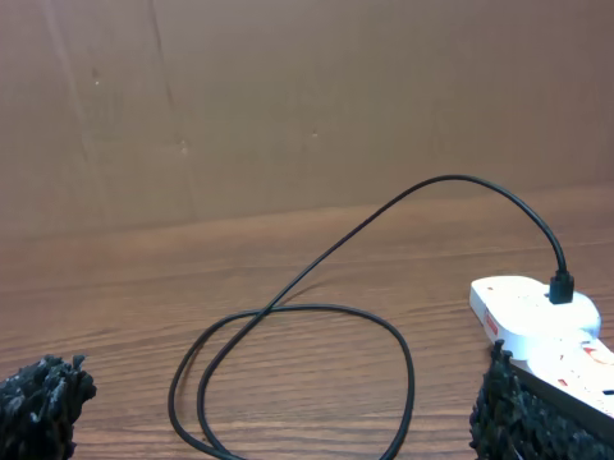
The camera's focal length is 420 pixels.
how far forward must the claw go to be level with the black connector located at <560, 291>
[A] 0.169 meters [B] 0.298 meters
[A]
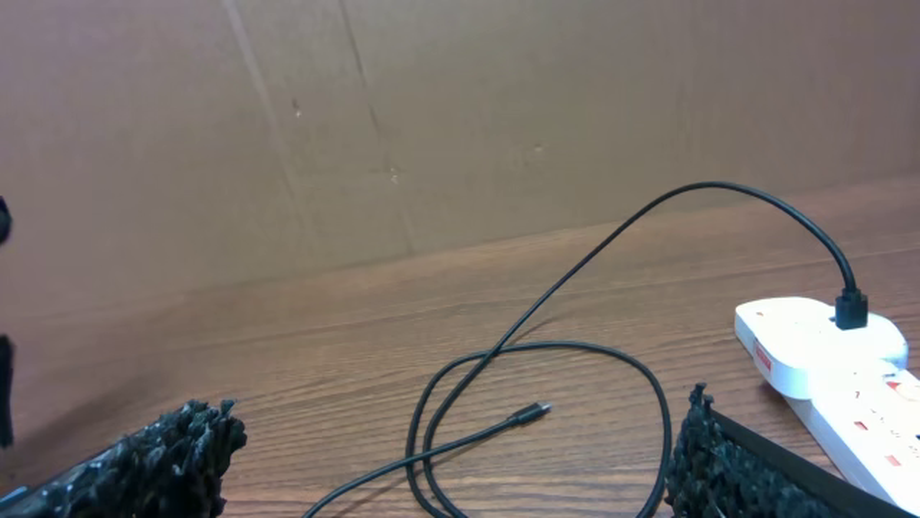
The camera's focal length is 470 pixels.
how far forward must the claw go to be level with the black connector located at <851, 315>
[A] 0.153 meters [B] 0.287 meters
[A]
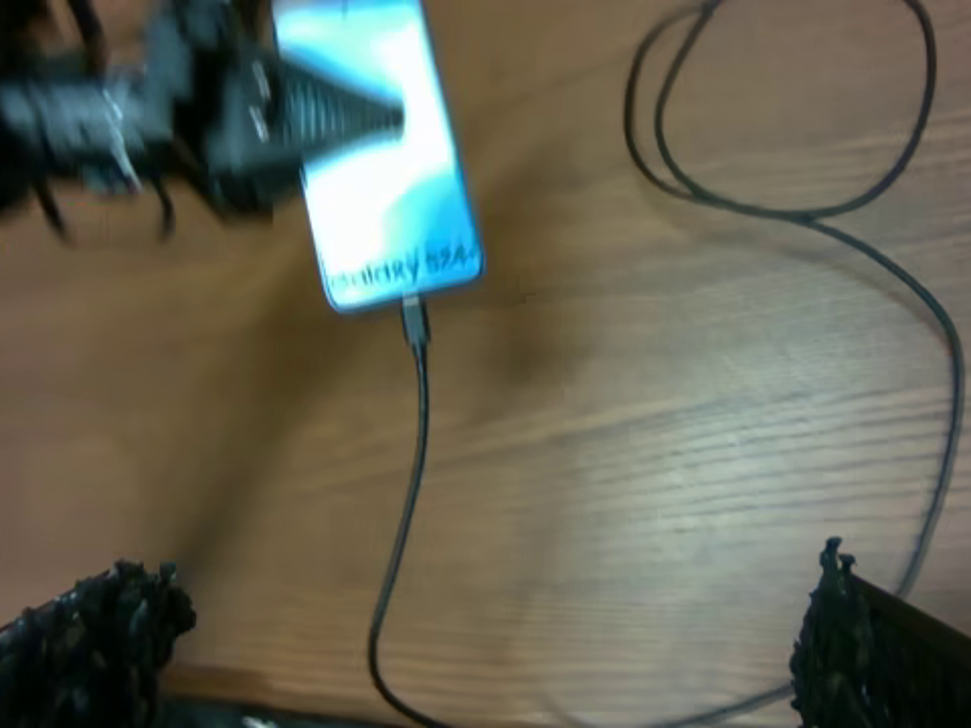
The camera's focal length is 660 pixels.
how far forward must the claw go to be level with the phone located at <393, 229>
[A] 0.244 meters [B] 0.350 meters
[A]
